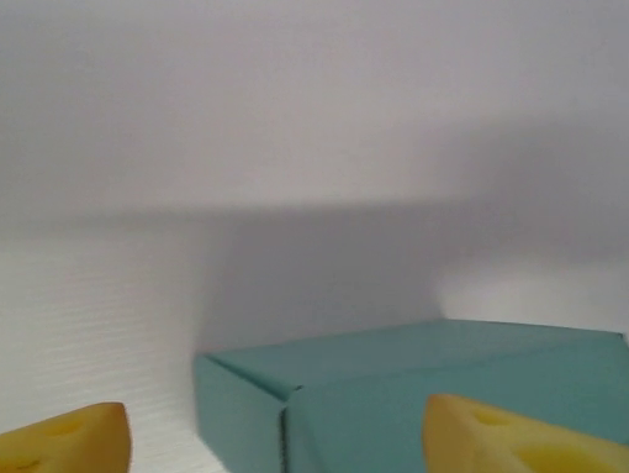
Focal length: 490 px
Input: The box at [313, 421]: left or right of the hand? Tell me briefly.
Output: Looks like right.
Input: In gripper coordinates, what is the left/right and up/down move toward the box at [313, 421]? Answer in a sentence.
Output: It's 1.2 cm right and 2.4 cm down in the gripper's frame.
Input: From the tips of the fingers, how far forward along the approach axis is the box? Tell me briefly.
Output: Estimated 2.4 cm.
